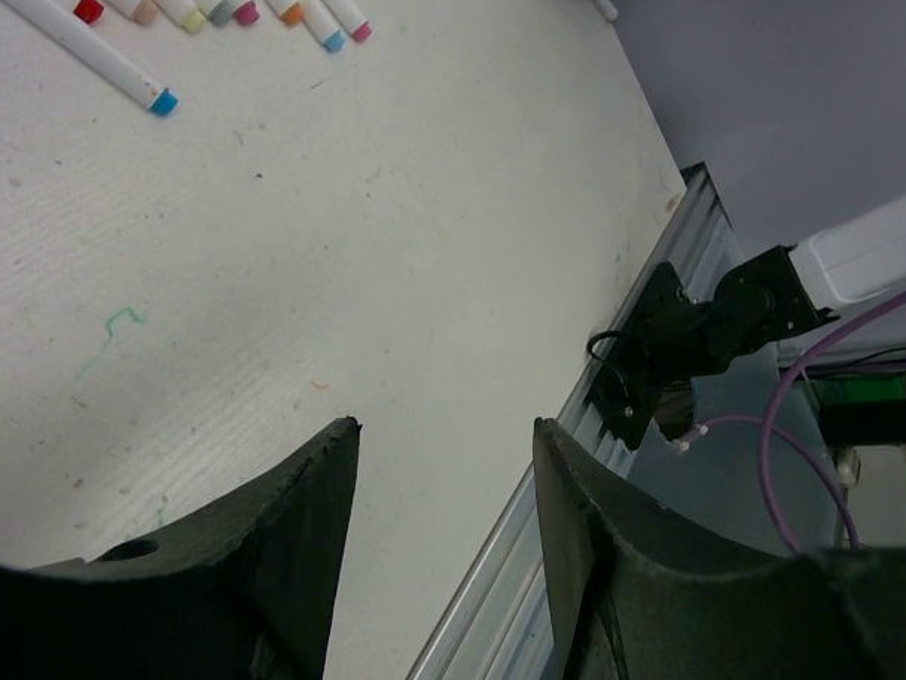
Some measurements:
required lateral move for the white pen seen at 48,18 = left
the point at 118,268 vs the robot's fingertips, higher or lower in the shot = higher
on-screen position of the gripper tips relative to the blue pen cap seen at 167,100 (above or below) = below
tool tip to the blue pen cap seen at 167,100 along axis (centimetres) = 16.7
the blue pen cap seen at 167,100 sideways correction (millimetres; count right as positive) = -133
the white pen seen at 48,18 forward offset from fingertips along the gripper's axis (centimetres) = 16.6
